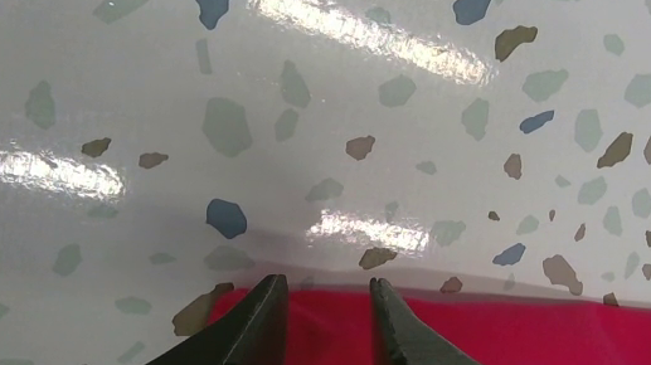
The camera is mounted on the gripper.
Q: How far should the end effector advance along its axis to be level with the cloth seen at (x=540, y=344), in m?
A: 0.010 m
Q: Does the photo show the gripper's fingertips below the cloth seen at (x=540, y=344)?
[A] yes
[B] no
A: [B] no
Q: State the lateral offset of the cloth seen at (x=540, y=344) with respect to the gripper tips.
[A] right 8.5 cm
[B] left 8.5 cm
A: [A] right 8.5 cm
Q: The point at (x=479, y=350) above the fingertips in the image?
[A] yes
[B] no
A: [B] no
